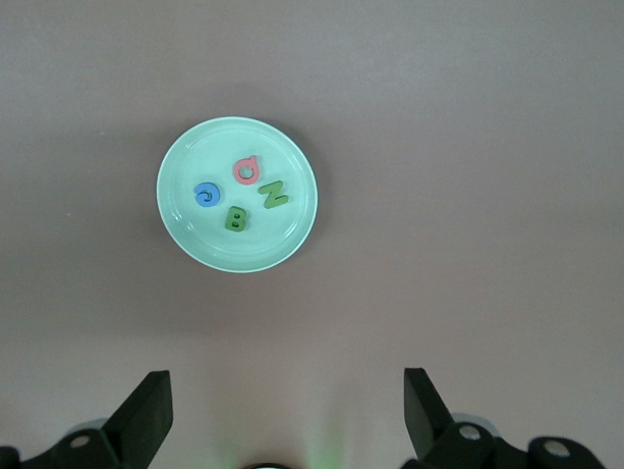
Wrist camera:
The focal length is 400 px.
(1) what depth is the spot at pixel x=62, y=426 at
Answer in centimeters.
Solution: 64 centimeters.
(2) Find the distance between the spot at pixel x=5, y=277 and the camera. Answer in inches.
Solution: 22 inches.
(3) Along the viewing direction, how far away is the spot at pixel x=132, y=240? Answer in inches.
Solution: 21 inches.
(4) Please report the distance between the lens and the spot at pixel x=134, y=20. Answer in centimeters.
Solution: 44 centimeters.
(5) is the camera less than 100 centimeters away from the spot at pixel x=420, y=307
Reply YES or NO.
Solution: YES.
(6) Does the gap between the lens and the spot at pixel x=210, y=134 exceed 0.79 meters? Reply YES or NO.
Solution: NO.
